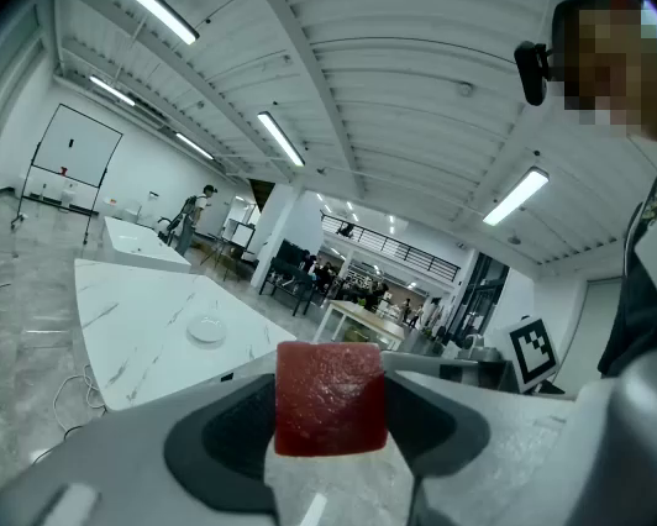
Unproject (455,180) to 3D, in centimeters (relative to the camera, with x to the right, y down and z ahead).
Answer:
(175.0, -117.7, 222.6)

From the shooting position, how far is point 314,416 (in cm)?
8.0

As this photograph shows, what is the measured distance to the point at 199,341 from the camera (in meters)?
0.450

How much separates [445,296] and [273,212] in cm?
689.4

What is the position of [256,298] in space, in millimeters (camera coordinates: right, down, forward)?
(-1461, 698, 3559)

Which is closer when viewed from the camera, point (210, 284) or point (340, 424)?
point (340, 424)

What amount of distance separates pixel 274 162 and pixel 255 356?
4.458 meters

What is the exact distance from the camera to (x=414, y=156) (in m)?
2.226

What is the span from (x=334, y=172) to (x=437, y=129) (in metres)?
2.293

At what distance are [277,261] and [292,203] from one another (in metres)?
1.475

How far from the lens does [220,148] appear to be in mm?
4168

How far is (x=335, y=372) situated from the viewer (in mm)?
92

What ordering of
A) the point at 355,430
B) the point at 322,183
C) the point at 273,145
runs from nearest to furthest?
the point at 355,430
the point at 273,145
the point at 322,183

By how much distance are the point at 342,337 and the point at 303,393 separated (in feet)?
11.368

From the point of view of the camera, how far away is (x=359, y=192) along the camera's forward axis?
3613 millimetres

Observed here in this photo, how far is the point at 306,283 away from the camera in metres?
3.593

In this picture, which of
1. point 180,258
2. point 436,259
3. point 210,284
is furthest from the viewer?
point 436,259

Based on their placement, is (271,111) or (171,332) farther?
(271,111)

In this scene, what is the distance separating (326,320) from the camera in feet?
7.695

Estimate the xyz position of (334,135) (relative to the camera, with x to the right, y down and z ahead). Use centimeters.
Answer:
(7.5, -171.7, 226.3)

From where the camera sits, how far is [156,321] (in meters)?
0.413

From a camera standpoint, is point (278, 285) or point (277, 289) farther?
point (277, 289)

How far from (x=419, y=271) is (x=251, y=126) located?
635.8 centimetres
